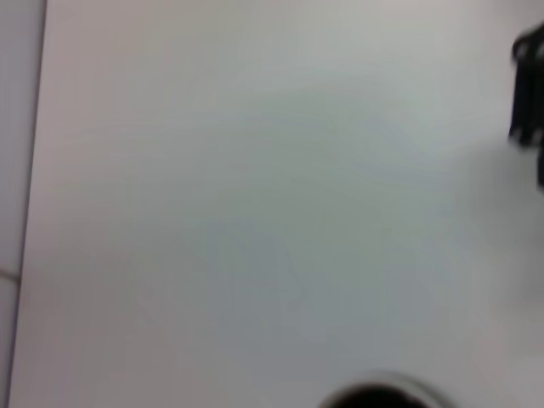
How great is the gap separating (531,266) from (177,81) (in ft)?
1.146

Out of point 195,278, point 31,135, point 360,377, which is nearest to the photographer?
point 360,377

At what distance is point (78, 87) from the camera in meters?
0.557

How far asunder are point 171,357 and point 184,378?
0.020 metres

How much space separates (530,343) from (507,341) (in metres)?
0.012

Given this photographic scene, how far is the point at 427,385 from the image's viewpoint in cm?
32.2

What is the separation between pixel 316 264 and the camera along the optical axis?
38.0 centimetres

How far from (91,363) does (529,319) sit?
0.321 m

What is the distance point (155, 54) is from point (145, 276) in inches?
9.31

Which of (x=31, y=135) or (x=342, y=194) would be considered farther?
(x=31, y=135)

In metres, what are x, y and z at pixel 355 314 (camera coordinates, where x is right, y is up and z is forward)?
(0.061, -0.074, 0.355)

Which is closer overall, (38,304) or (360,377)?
(360,377)

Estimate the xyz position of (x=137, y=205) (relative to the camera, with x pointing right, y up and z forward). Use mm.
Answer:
(-116, 1, 466)

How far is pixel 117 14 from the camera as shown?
0.581 metres

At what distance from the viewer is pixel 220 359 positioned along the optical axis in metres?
0.379

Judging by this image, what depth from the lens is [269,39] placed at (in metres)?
0.483

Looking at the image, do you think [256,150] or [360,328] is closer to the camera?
[360,328]

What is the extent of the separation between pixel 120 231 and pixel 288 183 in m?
0.159

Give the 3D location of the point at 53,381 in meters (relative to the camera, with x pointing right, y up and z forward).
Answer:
(-0.172, -0.142, 0.424)

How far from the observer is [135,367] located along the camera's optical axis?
401mm

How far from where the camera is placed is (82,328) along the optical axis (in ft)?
1.424

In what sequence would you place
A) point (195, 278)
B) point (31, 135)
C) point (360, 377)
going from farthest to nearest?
point (31, 135), point (195, 278), point (360, 377)

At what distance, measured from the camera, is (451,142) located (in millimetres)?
380
